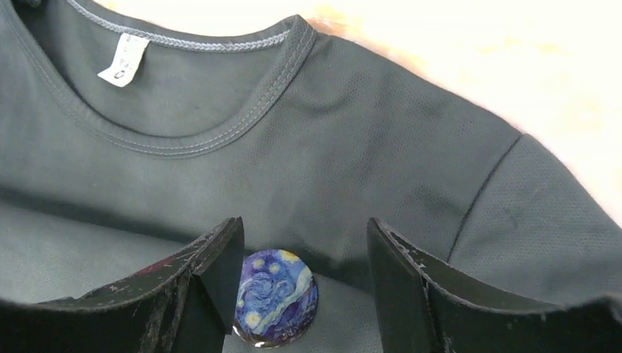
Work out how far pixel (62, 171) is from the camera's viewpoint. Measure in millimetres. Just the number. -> 206
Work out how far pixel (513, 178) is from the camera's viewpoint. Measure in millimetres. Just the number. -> 146
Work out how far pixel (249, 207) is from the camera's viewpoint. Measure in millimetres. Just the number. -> 177
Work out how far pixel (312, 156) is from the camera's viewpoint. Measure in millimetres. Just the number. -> 168
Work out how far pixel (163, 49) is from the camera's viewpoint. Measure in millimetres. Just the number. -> 190
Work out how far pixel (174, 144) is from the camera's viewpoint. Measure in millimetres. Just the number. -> 188
